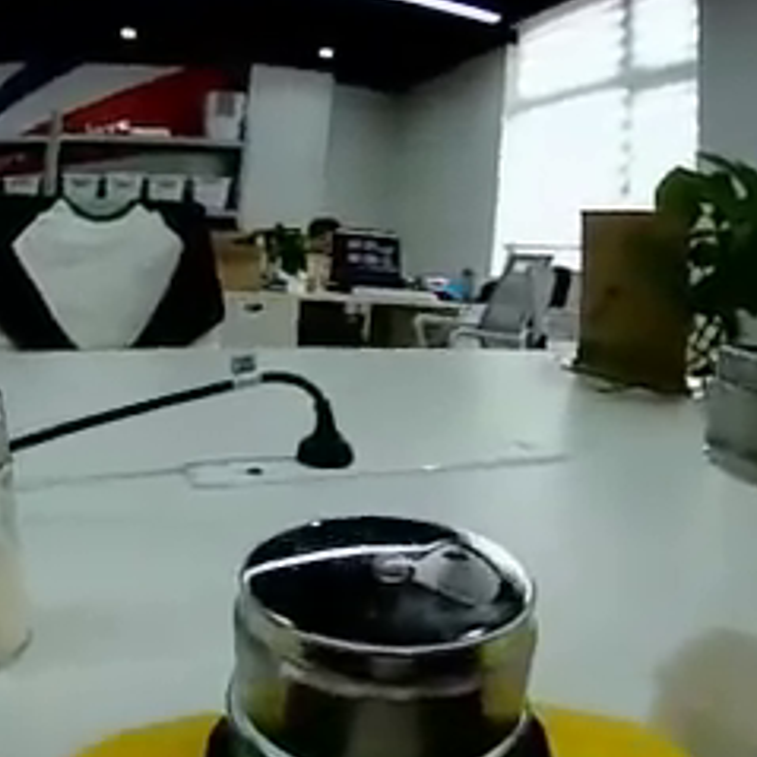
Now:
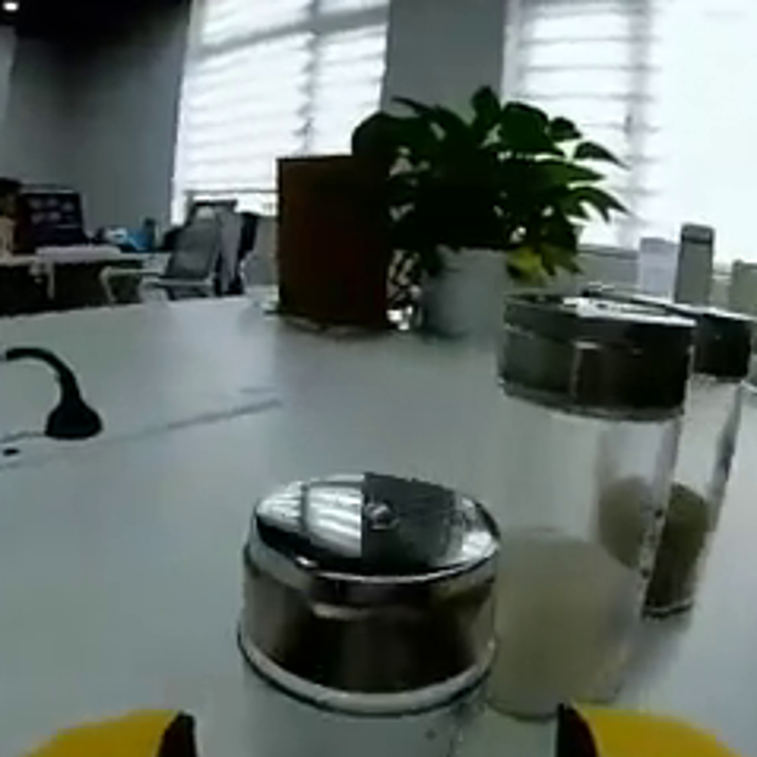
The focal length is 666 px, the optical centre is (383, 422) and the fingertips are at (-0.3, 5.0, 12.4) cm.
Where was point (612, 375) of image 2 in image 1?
out of view
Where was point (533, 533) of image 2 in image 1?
[717, 635]
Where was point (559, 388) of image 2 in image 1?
out of view
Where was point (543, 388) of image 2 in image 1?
[748, 456]
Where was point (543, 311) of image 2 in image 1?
[755, 362]
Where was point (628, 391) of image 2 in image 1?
out of view
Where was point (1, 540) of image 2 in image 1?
[209, 549]
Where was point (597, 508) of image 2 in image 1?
out of view
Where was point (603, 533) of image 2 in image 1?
out of view
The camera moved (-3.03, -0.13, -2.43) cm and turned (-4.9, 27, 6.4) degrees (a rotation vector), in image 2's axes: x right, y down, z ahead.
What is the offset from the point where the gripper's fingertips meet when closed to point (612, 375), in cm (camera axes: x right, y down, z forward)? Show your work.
In image 1: out of view, so can't triangulate
Depth by eye ≈ 15.4 cm
Right of the camera ≈ 5.5 cm
Down from the camera ≈ -1.1 cm
From the fingertips = (right, down, depth) - fingertips = (5.5, -1.1, 15.4) - (-0.3, 5.0, 12.4) = (5.8, -6.1, 3.0) cm
Would closing now pinch that exact spot? no
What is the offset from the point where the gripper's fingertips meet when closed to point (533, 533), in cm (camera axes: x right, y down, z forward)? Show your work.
In image 1: (717, 635)
Lens distortion: too large to triangulate
Depth by eye ≈ 16.9 cm
Right of the camera = (x - centre x) * depth / focal length = (533 - 383) * 16.9 / 666 = 3.8 cm
Down from the camera = (y - centre y) * depth / focal length = (533 - 422) * 16.9 / 666 = 2.8 cm
From the fingertips = (right, down, depth) - fingertips = (3.8, 2.8, 16.9) - (-0.3, 5.0, 12.4) = (4.1, -2.2, 4.5) cm
Would closing now pinch that exact spot? no
